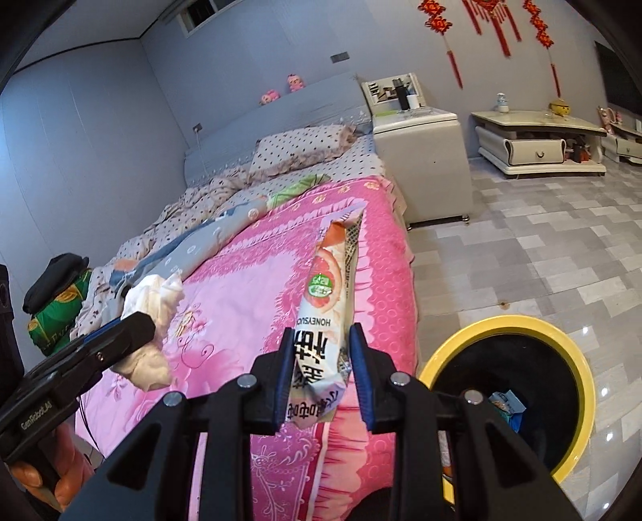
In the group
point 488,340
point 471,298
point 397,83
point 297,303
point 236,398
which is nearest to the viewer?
point 236,398

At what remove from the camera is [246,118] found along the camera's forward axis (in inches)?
75.85

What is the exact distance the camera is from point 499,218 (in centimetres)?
110.6

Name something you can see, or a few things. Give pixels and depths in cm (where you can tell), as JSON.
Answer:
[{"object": "yellow-rimmed bin", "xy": [578, 361]}, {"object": "low white table", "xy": [534, 140]}, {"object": "white bedside cabinet", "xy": [425, 160], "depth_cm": 104.5}, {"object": "grey tiled floor", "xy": [542, 249]}]

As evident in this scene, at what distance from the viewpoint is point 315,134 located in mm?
1529

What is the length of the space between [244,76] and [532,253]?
8.872ft

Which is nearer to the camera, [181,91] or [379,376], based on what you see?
[379,376]

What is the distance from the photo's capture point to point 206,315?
0.526m

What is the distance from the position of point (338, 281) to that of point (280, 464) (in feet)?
0.675

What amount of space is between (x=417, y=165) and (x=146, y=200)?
2265 millimetres

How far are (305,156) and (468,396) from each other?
1675mm

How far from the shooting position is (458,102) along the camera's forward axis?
156.6 cm

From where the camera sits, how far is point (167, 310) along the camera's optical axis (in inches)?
4.93

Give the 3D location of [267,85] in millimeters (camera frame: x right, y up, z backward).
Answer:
(-507, 1807, -1822)

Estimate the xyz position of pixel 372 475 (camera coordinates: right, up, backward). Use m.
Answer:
(0.051, -0.201, -0.180)

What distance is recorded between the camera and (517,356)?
277 millimetres

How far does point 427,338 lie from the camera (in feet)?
2.624

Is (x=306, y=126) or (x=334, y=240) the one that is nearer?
(x=334, y=240)
